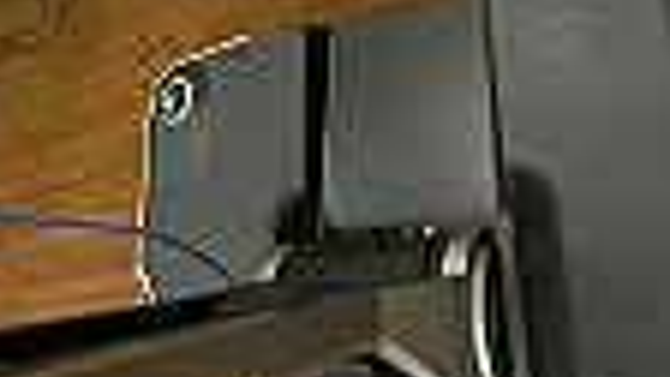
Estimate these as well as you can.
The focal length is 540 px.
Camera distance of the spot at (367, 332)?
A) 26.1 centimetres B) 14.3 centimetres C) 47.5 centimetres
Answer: A
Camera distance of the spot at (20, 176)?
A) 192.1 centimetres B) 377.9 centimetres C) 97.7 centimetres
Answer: C
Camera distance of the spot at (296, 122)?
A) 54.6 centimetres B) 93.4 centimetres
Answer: A
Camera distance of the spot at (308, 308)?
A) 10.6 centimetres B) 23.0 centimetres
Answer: B
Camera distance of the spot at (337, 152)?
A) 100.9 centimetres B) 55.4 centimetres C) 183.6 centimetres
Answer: B
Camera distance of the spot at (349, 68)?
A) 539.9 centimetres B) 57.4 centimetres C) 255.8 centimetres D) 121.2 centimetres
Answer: B
